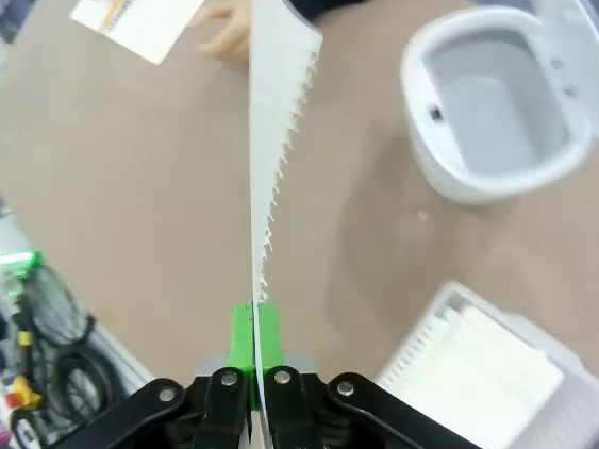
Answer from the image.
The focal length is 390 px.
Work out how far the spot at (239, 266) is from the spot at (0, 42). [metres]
1.951
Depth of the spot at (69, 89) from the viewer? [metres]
0.523
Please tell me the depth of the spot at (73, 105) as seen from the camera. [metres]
0.517
